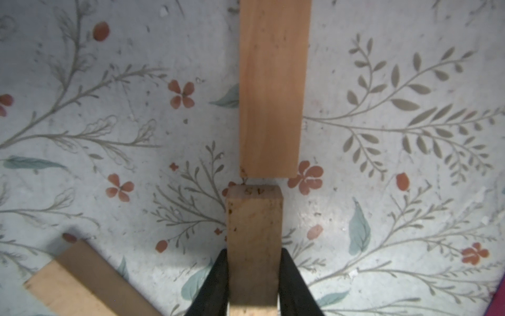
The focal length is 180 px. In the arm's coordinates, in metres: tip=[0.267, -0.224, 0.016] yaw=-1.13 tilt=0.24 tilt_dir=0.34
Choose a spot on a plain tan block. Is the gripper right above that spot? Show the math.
Plain tan block: pixel (253, 232)
Where the gripper would land: (252, 257)
Gap right in the picture ≈ 0.000 m
Gap up in the picture ≈ 0.022 m
Picture right, in the arm's axes = (cos(yaw), sin(yaw)) = (cos(-1.13), sin(-1.13)) = (0.427, -0.904)
Picture up, in the arm's axes = (-sin(yaw), cos(yaw)) = (0.904, 0.427)
Move = gap right × picture right + gap up × picture up = 0.000 × (0.427, -0.904) + 0.022 × (0.904, 0.427) = (0.020, 0.009) m
New position = tip + move = (0.267, -0.224) + (0.020, 0.009) = (0.287, -0.215) m
Length of the move = √(0.020² + 0.009²) = 0.022 m
Lined up (within 0.02 m)? 0.022 ≥ 0.02, so no
